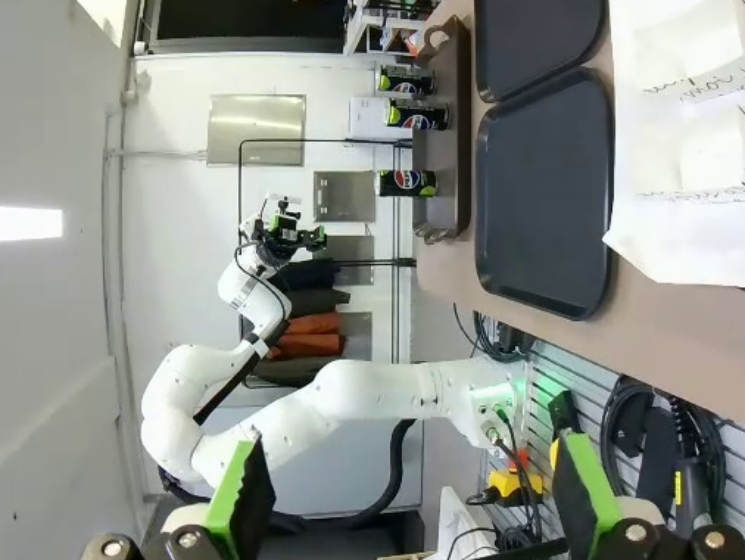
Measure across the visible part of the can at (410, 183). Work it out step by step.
Real size ~ 11.5 cm
Opposite edges: (376, 183), (436, 183)
Size in pixels = 436 - 376 = 60 px
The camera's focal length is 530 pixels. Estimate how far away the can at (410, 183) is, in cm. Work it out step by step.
Depth = focal length * real size / size in pixels = 530 * 11.5 / 60 = 101.6 cm
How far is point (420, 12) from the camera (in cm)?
224.0
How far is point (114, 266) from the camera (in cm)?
358.3
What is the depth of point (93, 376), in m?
3.165
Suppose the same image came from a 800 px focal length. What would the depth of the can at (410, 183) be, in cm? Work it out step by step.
Depth = focal length * real size / size in pixels = 800 * 11.5 / 60 = 153.3 cm
